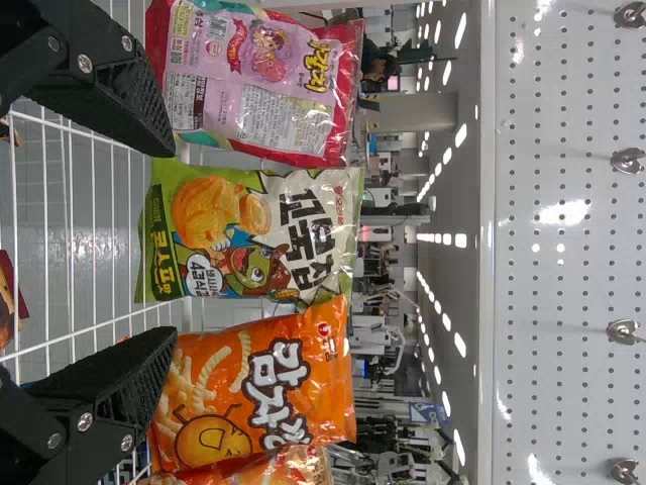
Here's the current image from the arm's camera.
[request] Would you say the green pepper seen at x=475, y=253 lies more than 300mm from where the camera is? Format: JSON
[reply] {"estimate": null}
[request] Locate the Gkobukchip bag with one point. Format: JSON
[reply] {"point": [246, 235]}
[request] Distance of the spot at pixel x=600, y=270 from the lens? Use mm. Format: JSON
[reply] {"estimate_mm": 401}
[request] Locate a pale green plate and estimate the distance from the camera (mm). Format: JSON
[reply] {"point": null, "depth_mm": null}
